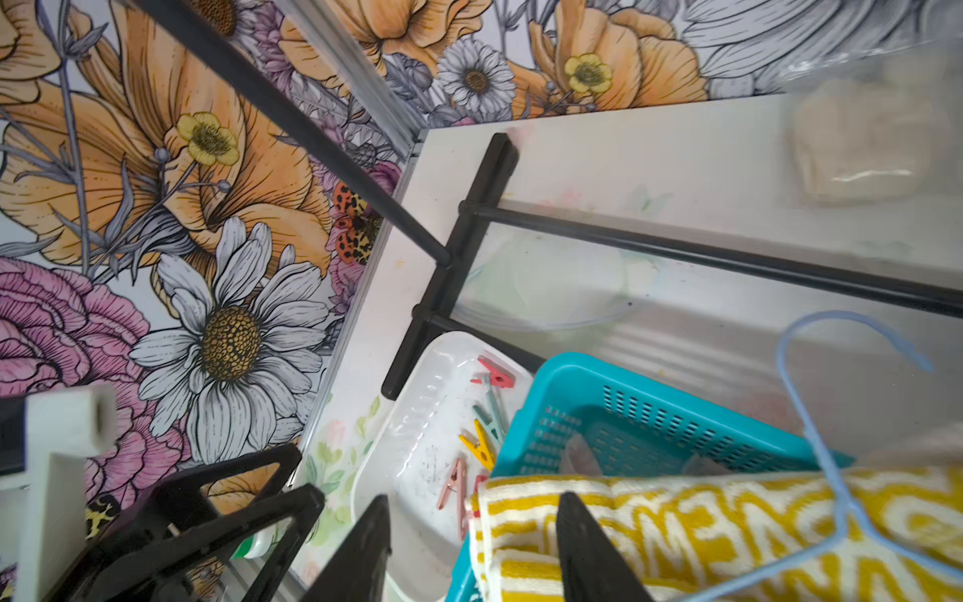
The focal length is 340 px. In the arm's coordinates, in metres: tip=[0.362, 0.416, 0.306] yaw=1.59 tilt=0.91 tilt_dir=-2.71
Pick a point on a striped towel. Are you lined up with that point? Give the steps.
Striped towel: at (693, 530)
Spot straight below the gripper: (608, 464)
Offset right in the picture: about 0.059 m
Offset up in the picture: about -0.028 m
Picture right, in the arm's axes = (cos(yaw), sin(yaw)) = (cos(1.59), sin(1.59)) = (-0.019, 1.000)
Picture up, in the arm's axes = (-sin(yaw), cos(yaw)) = (-1.000, -0.019)
Move = offset right * picture right + offset up * picture up = 0.059 * (-0.019, 1.000) + (-0.028) * (-1.000, -0.019) = (0.027, 0.060) m
Goal = tip + move = (0.362, 0.416) + (0.027, 0.060) = (0.389, 0.476) m
Length of the move = sqrt(0.027^2 + 0.060^2) = 0.066 m
Lined up (within 0.02 m)? 0.066 >= 0.02, so no
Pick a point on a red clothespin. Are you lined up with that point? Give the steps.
Red clothespin: at (456, 477)
Spot straight below the gripper: (608, 464)
Offset right in the picture: about -0.172 m
Offset up in the picture: about -0.019 m
Picture right, in the arm's axes = (cos(yaw), sin(yaw)) = (cos(1.59), sin(1.59)) = (-0.019, 1.000)
Picture up, in the arm's axes = (-sin(yaw), cos(yaw)) = (-1.000, -0.019)
Move = offset right * picture right + offset up * picture up = -0.172 * (-0.019, 1.000) + (-0.019) * (-1.000, -0.019) = (0.022, -0.172) m
Goal = tip + move = (0.362, 0.416) + (0.022, -0.172) = (0.384, 0.244) m
Length of the move = sqrt(0.022^2 + (-0.172)^2) = 0.173 m
Lined up (within 0.02 m)? 0.173 >= 0.02, so no
